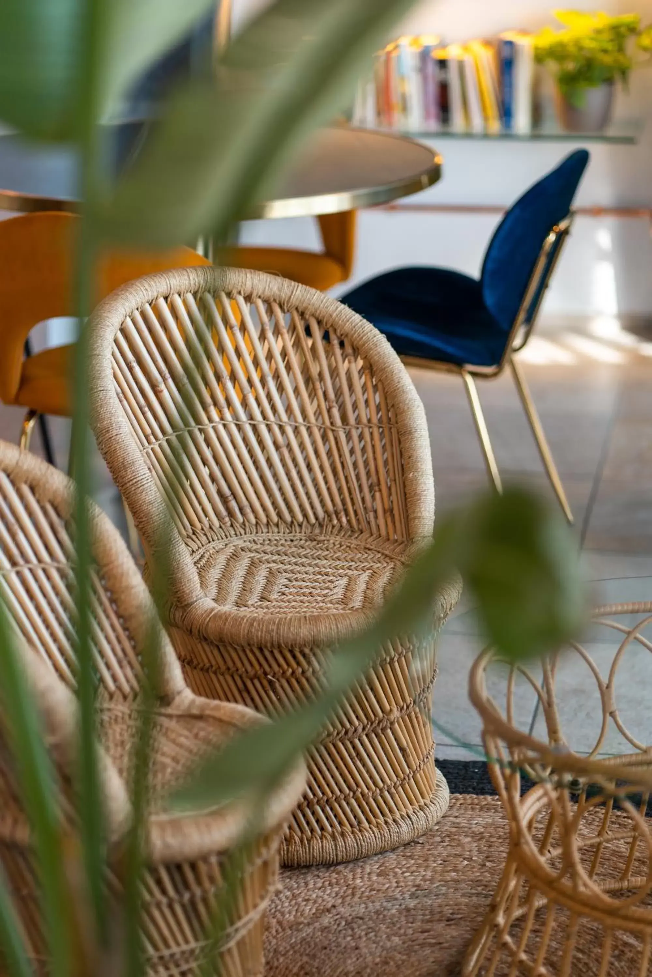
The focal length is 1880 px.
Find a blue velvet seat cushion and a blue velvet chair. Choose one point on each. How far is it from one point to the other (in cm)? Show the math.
Blue velvet seat cushion: pixel (430, 315), depth ≈ 488.5 cm
Blue velvet chair: pixel (482, 305), depth ≈ 496.1 cm
Difference in the image plane ≈ 14.5 cm
Depth difference = 496.1 − 488.5 = 7.6 cm
Straight-line distance = √(difference in the image plane² + depth difference²) = √(14.5² + 7.6²) = 16.4 cm
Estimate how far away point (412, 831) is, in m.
3.56
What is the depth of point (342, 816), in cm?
351.8
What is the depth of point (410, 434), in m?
3.62
